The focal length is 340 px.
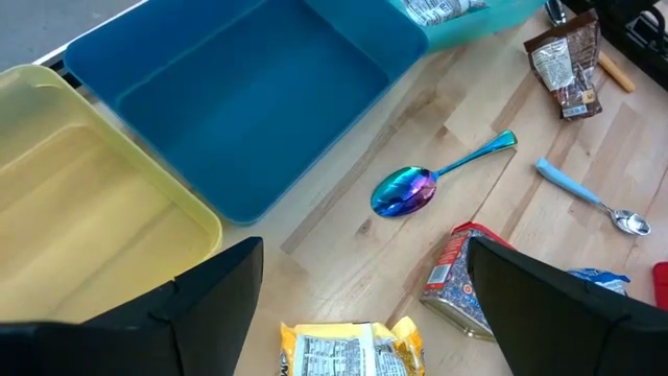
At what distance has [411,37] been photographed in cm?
34.2

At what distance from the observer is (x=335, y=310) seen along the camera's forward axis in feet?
0.956

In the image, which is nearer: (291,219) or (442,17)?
(291,219)

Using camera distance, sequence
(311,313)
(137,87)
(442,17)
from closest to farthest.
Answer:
(311,313) → (137,87) → (442,17)

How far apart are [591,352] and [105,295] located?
29.8 cm

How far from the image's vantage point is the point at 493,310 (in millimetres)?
93

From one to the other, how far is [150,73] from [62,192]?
5.06 inches

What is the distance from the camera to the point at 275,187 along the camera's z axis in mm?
312

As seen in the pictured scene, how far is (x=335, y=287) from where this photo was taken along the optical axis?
0.975 ft

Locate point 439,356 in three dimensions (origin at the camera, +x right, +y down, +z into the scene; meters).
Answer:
(0.092, 0.148, 0.301)

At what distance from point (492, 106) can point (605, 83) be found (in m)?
0.207

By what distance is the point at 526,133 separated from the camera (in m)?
0.405

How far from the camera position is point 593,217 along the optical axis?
1.283 ft

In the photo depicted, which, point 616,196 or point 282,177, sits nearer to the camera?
point 282,177

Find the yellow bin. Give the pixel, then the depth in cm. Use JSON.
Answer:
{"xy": [85, 198], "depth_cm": 27.0}

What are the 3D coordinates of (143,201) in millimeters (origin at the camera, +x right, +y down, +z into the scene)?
(-161, 8, 280)

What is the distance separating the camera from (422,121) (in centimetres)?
37.3

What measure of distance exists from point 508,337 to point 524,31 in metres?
0.501
